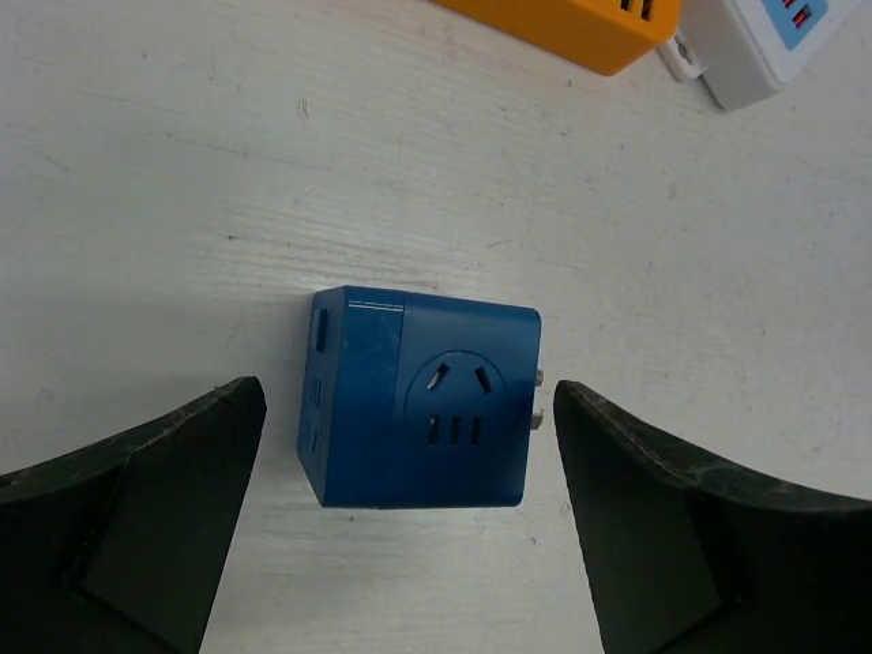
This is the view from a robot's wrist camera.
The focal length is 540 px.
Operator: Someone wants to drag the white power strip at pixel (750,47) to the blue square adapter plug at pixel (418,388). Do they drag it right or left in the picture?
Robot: Left
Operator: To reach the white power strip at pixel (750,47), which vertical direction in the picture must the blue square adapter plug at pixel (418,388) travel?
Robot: Up
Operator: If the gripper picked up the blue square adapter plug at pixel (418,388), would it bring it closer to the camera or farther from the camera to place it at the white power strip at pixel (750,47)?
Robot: Farther
